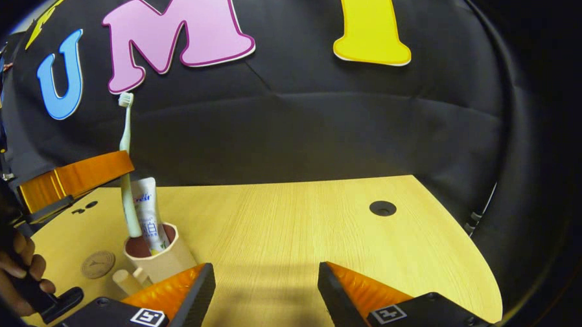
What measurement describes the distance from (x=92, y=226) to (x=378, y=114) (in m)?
0.77

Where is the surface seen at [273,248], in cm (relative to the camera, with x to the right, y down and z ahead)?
(-2.3, 14.2, 28.2)

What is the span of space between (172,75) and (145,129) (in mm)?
174

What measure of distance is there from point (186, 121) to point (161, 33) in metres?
0.24

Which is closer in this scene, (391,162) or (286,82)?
(286,82)

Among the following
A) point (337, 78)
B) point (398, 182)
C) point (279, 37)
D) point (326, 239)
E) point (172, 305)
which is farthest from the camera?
point (398, 182)

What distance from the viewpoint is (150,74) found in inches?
13.22

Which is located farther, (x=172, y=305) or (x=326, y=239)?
(x=326, y=239)

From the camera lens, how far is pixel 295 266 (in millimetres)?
245

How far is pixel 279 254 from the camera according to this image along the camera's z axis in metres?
0.27

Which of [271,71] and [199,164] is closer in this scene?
[271,71]

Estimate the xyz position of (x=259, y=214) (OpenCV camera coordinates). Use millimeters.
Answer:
(-58, 108, 379)

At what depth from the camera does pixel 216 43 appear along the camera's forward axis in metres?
0.32

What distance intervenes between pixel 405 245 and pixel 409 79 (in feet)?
1.18

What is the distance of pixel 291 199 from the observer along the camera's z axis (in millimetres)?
417

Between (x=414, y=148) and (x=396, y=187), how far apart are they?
12.0 cm

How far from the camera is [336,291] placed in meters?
0.10

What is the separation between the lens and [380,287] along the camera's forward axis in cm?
9.2

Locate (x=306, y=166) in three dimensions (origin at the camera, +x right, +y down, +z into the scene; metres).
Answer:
(0.038, 0.008, 0.486)

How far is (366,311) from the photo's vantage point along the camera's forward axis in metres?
0.07

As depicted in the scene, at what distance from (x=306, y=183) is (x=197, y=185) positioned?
0.973 feet

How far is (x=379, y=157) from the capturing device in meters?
0.46

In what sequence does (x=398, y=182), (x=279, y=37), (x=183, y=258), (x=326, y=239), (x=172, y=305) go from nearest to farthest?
1. (x=172, y=305)
2. (x=183, y=258)
3. (x=326, y=239)
4. (x=279, y=37)
5. (x=398, y=182)
